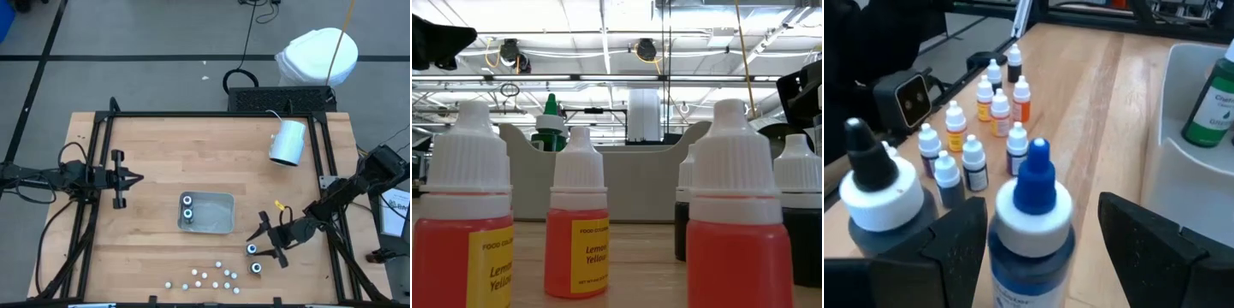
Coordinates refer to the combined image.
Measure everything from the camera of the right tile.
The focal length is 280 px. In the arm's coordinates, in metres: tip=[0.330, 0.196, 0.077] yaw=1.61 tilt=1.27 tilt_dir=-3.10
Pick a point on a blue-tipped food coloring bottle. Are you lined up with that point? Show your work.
Blue-tipped food coloring bottle: at (1033, 213)
Spot straight below the gripper: (1039, 301)
Gap right in the picture ≈ -0.005 m
Gap up in the picture ≈ -0.015 m (as if seen from straight overhead; perspective puts the point's pixel above the landing spot)
Picture right, in the arm's axes = (cos(yaw), sin(yaw)) = (cos(1.61), sin(1.61)) = (-0.039, 0.999)
Picture up, in the arm's axes = (-sin(yaw), cos(yaw)) = (-0.999, -0.039)
Move = gap right × picture right + gap up × picture up = -0.005 × (-0.039, 0.999) + (-0.015) × (-0.999, -0.039) = (0.015, -0.004) m
Goal = tip + move = (0.330, 0.196) + (0.015, -0.004) = (0.345, 0.192) m
Distance to move = √(0.015² + (-0.004)²) = 0.016 m
Lined up (within 0.02 m)? 0.016 < 0.02, so yes
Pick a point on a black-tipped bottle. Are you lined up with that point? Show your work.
Black-tipped bottle: at (879, 199)
Spot straight below the gripper: (1039, 301)
Gap right in the picture ≈ -0.058 m
Gap up in the picture ≈ -0.008 m (as if seen from straight overhead; perspective puts the point's pixel above the landing spot)
Picture right, in the arm's axes = (cos(yaw), sin(yaw)) = (cos(1.61), sin(1.61)) = (-0.039, 0.999)
Picture up, in the arm's axes = (-sin(yaw), cos(yaw)) = (-0.999, -0.039)
Move = gap right × picture right + gap up × picture up = -0.058 × (-0.039, 0.999) + (-0.008) × (-0.999, -0.039) = (0.010, -0.058) m
Goal = tip + move = (0.330, 0.196) + (0.010, -0.058) = (0.340, 0.138) m
Distance to move = √(0.010² + (-0.058)²) = 0.059 m
Lined up (within 0.02 m)? 0.059 ≥ 0.02, so no
